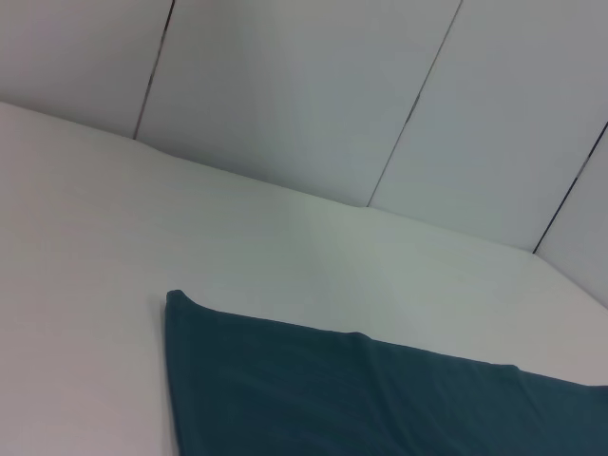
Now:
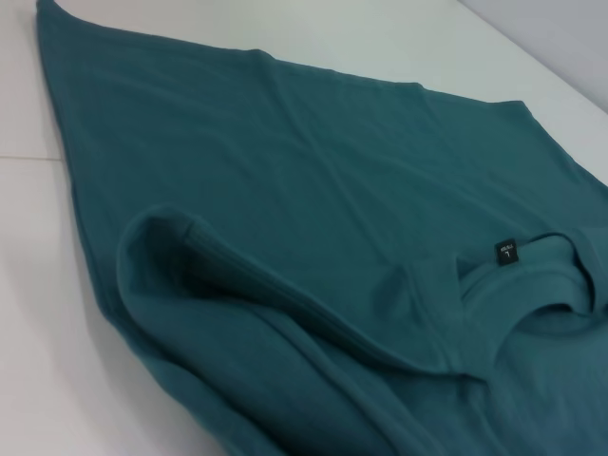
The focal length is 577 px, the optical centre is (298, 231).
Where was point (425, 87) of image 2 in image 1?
[521, 369]
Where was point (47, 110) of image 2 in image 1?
[168, 419]
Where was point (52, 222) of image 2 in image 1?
out of view
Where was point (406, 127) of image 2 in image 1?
[508, 424]
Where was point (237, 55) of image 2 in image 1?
[337, 338]
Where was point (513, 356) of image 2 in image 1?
out of view
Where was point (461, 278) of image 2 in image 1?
out of view
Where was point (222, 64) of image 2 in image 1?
[325, 349]
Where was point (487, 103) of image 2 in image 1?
[586, 386]
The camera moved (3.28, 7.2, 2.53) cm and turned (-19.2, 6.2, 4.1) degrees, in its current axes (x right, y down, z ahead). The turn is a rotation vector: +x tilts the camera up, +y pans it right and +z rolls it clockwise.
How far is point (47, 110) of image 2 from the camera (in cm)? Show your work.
Same point in image 1: (168, 419)
Lens distortion: small
With the camera's turn undone = (168, 419) rotated by (19.2, -6.2, -4.1) degrees = (116, 232)
Parallax in y = 232 − 110 = 122 px
Pixels from centre = 232 − 231 = 1 px
Depth = (focal length × move down − pixels from centre × move ahead) / parallax = (577 × 7.2 − 1 × 2.53) / 122 = (4154.4 − 2.53) / 122 = 4151.87 / 122 = 34.0 cm
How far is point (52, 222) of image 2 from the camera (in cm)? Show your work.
Same point in image 1: out of view, so can't triangulate
Depth by eye ≈ 28.1 cm
